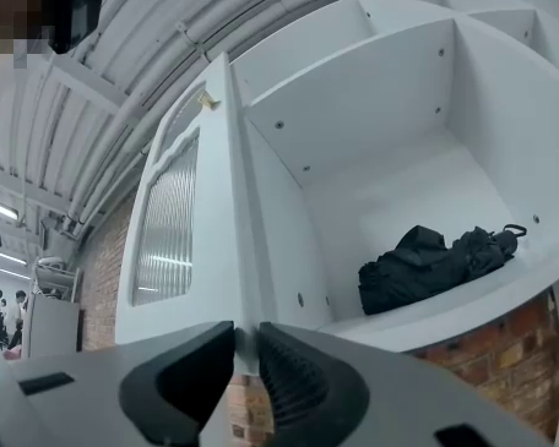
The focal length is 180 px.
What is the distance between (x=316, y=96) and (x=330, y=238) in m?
0.26

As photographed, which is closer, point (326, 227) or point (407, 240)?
point (407, 240)

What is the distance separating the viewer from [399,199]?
34.1 centimetres

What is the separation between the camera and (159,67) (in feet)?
2.38

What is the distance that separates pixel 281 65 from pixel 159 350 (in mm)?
631

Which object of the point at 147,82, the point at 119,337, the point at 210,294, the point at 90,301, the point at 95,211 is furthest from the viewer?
the point at 95,211

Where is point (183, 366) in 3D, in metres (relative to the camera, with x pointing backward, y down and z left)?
(-0.052, 0.055, 0.034)

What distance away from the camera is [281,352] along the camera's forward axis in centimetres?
7.6

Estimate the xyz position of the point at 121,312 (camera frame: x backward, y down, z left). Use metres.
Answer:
(-0.207, 0.143, 0.244)

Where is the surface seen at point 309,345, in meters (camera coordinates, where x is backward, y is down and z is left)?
(-0.071, 0.052, -0.014)

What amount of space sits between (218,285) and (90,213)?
2452mm

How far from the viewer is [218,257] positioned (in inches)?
5.22

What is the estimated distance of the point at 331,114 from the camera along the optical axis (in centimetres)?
29.7

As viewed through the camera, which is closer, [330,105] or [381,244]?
[330,105]

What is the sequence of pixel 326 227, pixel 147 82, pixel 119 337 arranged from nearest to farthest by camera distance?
pixel 119 337 → pixel 326 227 → pixel 147 82

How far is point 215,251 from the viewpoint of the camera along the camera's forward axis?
13.5cm

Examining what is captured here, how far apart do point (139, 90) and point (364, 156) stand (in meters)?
1.26

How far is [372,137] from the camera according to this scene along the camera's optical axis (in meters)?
0.35

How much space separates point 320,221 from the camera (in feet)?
1.30

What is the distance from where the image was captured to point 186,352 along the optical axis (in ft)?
0.19

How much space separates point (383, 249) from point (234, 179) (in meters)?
0.29

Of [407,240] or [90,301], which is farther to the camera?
[90,301]

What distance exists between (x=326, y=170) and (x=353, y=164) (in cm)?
6.3
